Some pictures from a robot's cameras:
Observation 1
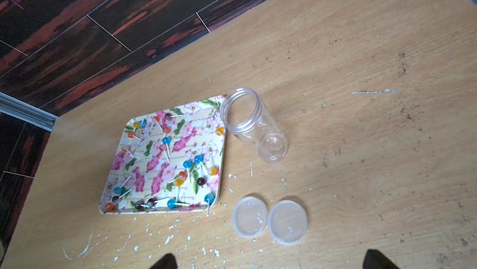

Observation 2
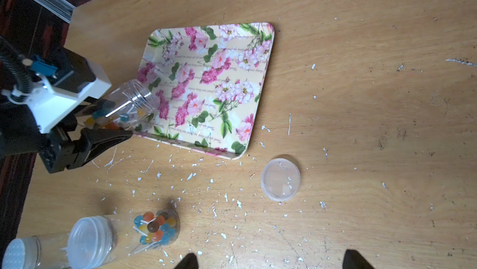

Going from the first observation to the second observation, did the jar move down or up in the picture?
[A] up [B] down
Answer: [B] down
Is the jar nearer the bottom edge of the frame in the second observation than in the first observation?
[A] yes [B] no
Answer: [A] yes
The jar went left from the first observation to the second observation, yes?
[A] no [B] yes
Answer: [B] yes
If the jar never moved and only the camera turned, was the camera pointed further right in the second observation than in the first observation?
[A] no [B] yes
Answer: [B] yes
